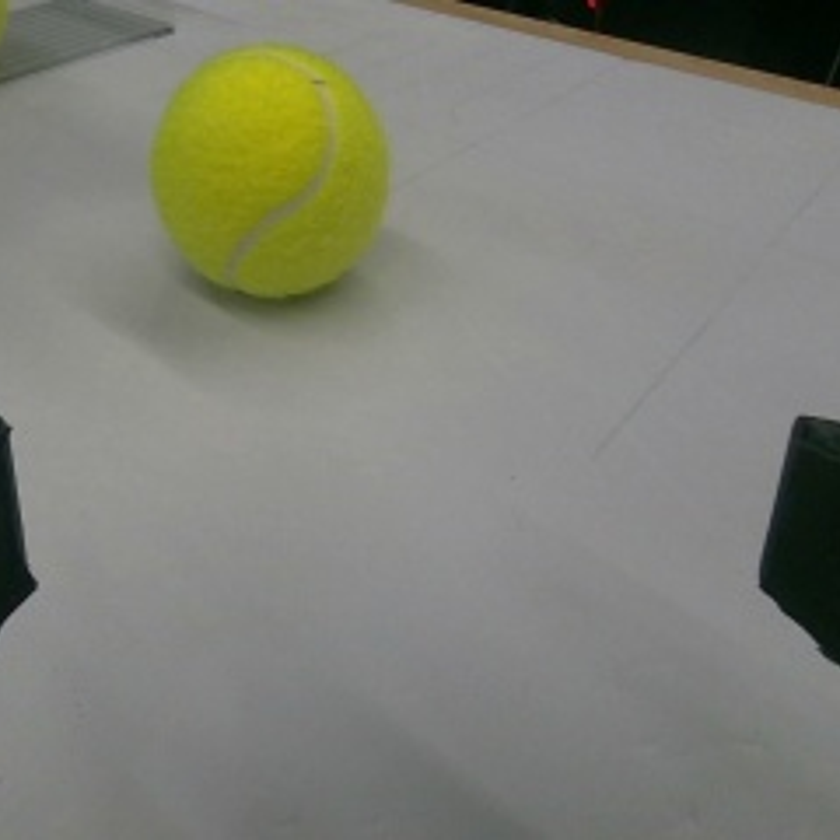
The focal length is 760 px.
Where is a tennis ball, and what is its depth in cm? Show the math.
Pixel: (271, 166)
Endpoints: (269, 47), (269, 295)
Size in the image = 295 - 47 = 248 px
Actual size ≈ 6.2 cm
Depth = focal length × actual size / size in the image = 760 × 6.2 / 248 = 19.0 cm
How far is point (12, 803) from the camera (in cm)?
12.1
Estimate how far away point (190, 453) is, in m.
0.180
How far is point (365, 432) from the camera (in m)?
0.186
